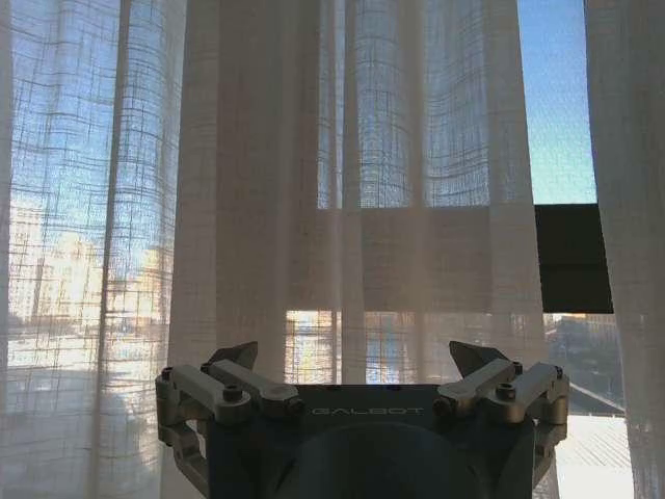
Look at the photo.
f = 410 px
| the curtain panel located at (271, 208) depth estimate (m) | 6.73 |
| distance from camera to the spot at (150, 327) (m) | 6.69 |
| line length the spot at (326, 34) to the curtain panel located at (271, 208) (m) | 2.99 |
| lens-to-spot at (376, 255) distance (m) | 6.21 |
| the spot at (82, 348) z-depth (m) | 6.57 |
